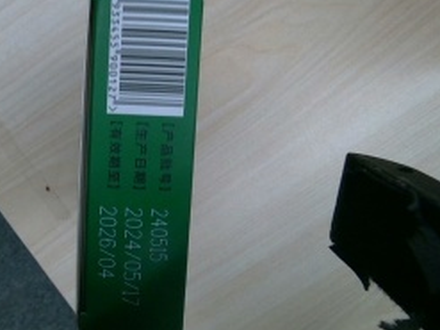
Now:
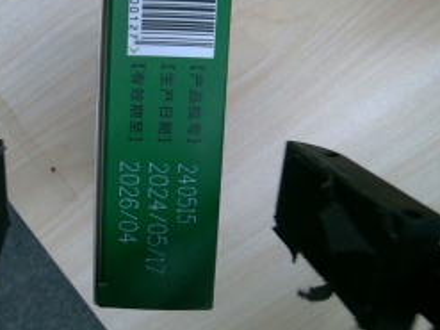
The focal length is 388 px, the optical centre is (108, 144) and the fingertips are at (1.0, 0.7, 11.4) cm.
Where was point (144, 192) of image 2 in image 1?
[120, 233]
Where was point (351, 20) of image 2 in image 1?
[332, 51]
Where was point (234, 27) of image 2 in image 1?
[217, 60]
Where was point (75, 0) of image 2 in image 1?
[70, 29]
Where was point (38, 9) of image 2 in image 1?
[35, 37]
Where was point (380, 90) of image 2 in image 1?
[359, 117]
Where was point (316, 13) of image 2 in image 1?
[298, 44]
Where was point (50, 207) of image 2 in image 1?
[44, 224]
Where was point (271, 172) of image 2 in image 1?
[255, 193]
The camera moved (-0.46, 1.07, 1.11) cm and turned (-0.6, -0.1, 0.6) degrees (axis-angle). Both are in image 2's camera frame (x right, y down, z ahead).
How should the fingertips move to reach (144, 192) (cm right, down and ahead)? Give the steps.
In image 1: (120, 233)
Lens distortion: small
Corrected for the turn = (120, 233) rotated by (0.6, 0.1, -0.6) degrees = (122, 229)
Parallax in y = 229 - 192 = 37 px
Pixels from centre = 229 - 144 = 85 px
Depth = (focal length * move down - pixels from centre * move ahead) / parallax = (388 * 1.07 - 85 * 1.11) / 37 = (415.16 - 94.35) / 37 = 320.81 / 37 = 8.7 cm
Right of the camera = (x - centre x) * depth / focal length = (144 - 108) * 8.7 / 388 = 0.8 cm
Down from the camera = (y - centre y) * depth / focal length = (192 - 144) * 8.7 / 388 = 1.1 cm
From the fingertips = (right, down, depth) - fingertips = (0.8, 1.1, 8.7) - (1.0, 0.7, 11.4) = (-0.2, 0.4, -2.7) cm
Between the fingers? maybe
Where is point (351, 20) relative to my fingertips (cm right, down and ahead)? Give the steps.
In image 1: (332, 51)
Lens distortion: small
Corrected for the turn = (332, 51) rotated by (0.6, 0.1, -0.6) degrees = (332, 44)
Parallax in y = 44 - 20 = 24 px
Pixels from centre = 44 - 144 = -100 px
Depth = (focal length * move down - pixels from centre * move ahead) / parallax = (388 * 1.07 - (-100) * 1.11) / 24 = (415.16 - (-111)) / 24 = 526.16 / 24 = 21.9 cm
Right of the camera ~ 13.9 cm
Down from the camera ~ -7.1 cm
From the fingertips = (right, down, depth) - fingertips = (13.9, -7.1, 21.9) - (1.0, 0.7, 11.4) = (12.9, -7.8, 10.5) cm
Between the fingers? no
